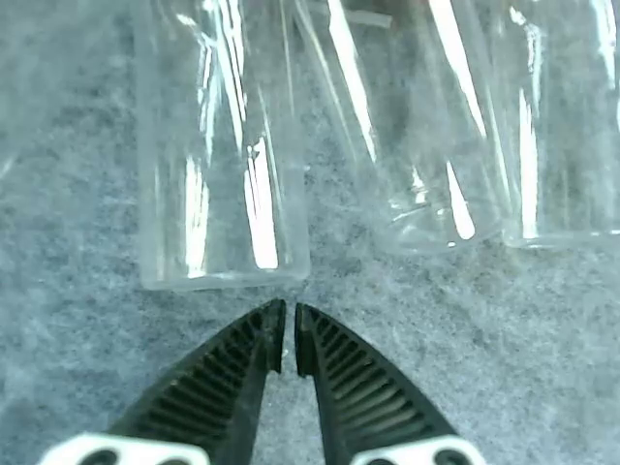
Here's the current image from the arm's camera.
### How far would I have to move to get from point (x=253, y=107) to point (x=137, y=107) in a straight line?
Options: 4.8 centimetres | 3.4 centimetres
3.4 centimetres

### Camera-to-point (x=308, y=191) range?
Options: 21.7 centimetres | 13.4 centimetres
13.4 centimetres

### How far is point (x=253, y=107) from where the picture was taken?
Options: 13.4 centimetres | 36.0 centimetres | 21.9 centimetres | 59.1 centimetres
13.4 centimetres

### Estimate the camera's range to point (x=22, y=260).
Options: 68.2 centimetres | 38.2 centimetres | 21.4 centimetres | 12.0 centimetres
12.0 centimetres

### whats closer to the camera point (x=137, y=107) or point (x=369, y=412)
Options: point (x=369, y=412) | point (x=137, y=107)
point (x=369, y=412)

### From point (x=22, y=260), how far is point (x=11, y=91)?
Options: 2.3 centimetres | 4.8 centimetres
4.8 centimetres

